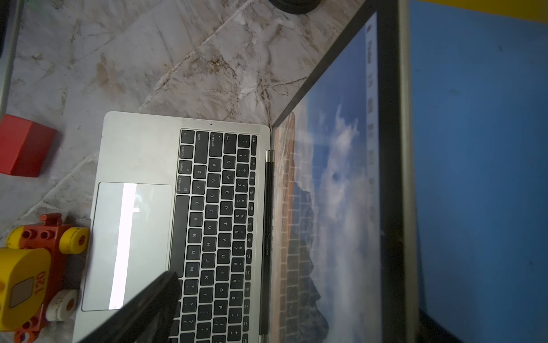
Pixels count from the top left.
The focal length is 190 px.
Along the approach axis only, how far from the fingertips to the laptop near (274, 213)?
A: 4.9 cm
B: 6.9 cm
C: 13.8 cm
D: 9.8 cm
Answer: C
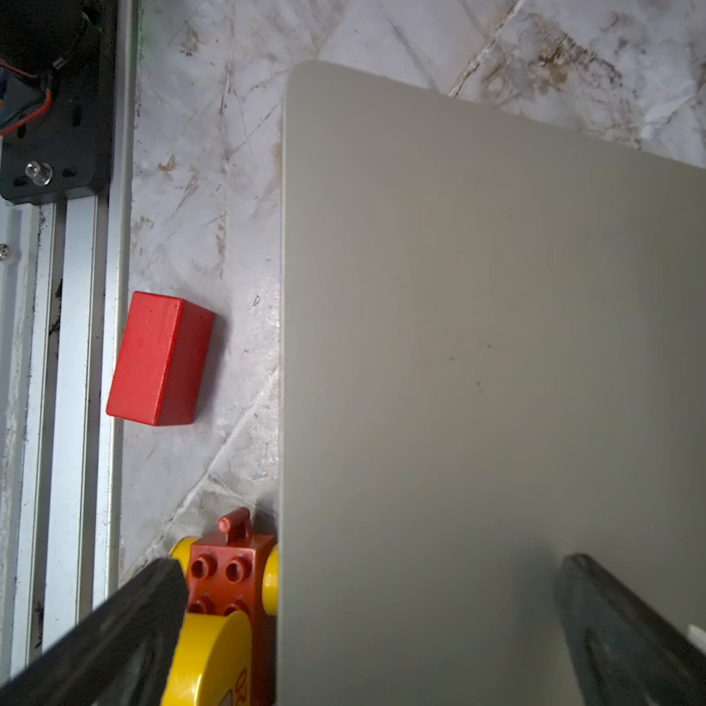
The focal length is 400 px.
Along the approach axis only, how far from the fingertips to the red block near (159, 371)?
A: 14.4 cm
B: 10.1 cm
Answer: B
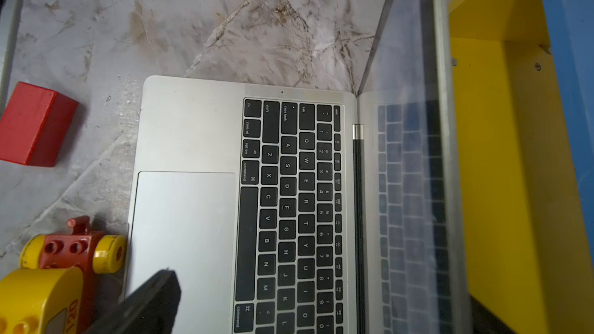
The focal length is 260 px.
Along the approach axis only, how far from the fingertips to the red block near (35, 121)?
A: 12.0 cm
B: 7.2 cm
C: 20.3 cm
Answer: A
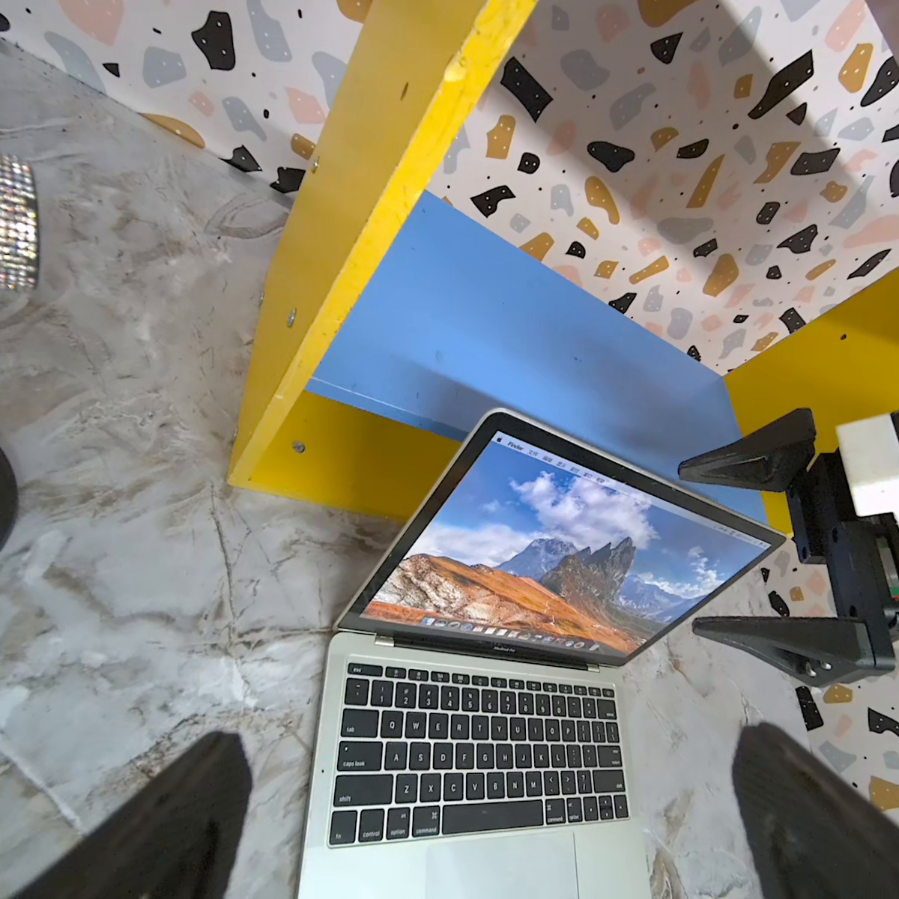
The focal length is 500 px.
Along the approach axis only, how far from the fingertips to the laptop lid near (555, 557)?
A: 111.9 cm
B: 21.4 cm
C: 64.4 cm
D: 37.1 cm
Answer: B
